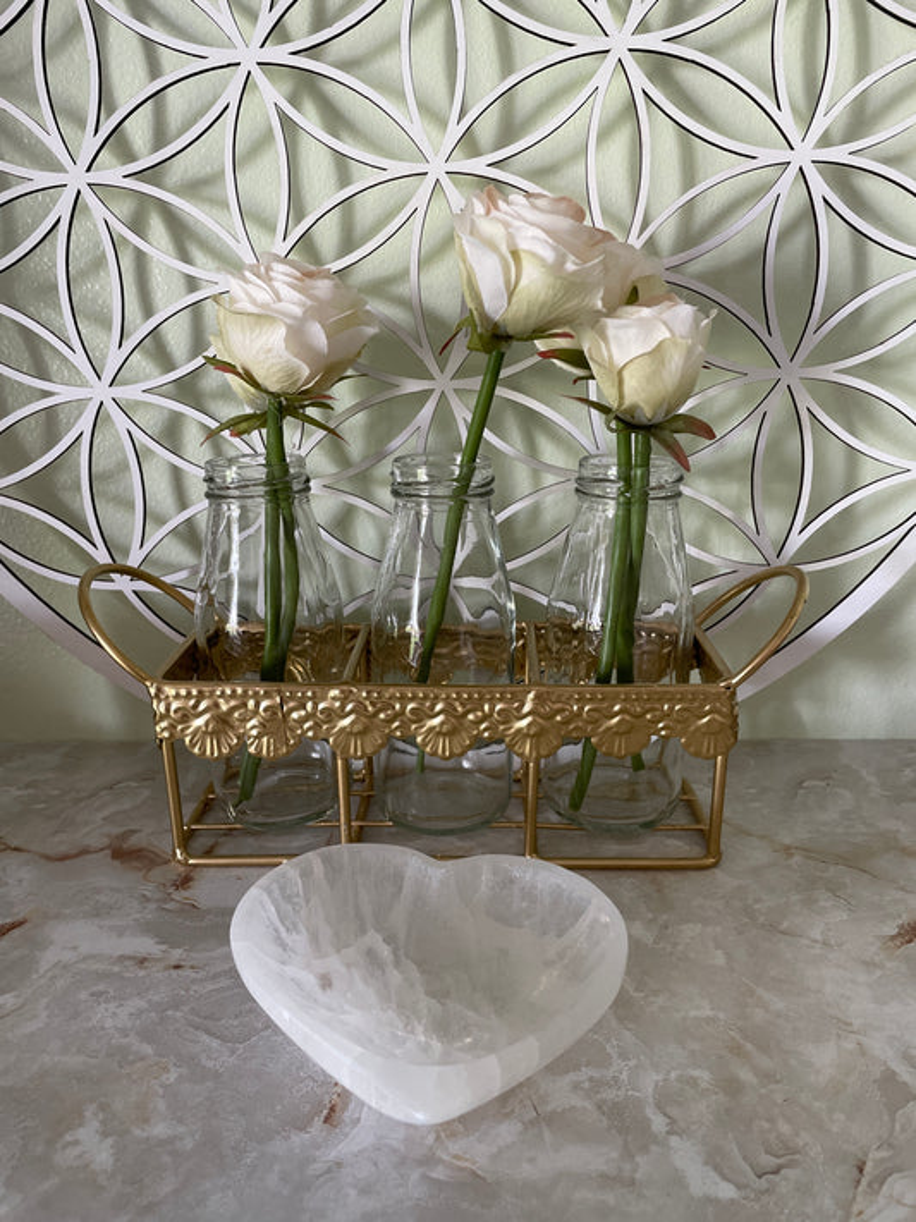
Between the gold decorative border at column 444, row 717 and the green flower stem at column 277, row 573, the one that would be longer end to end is the gold decorative border.
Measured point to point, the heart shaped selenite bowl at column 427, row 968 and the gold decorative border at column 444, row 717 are 0.09m apart.
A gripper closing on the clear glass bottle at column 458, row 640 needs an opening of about 0.05m.
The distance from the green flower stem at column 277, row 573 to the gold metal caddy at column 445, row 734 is 0.09m.
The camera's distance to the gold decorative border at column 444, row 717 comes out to 0.58m.
